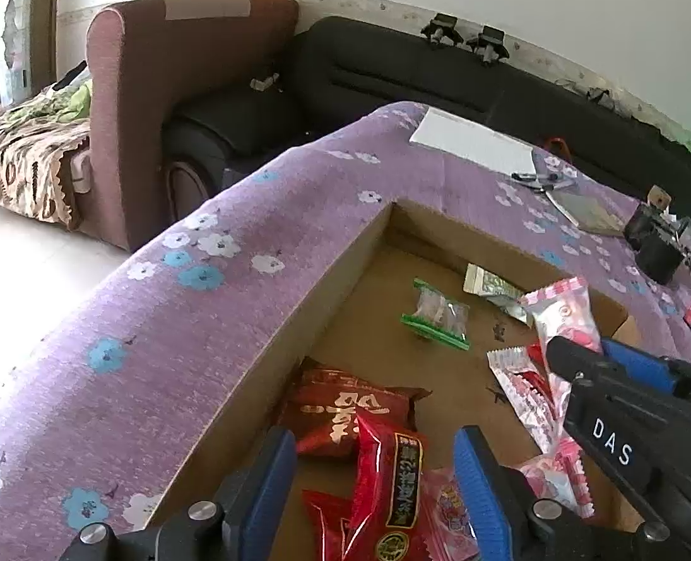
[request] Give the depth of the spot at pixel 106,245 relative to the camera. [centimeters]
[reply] 129.4
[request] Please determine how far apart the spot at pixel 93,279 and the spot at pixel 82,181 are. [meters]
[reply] 0.360
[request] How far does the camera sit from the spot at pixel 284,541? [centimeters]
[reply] 12.6
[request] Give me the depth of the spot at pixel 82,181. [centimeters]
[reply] 113.7
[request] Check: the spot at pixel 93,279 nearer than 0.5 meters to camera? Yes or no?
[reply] No
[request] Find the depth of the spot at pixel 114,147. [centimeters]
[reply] 102.5
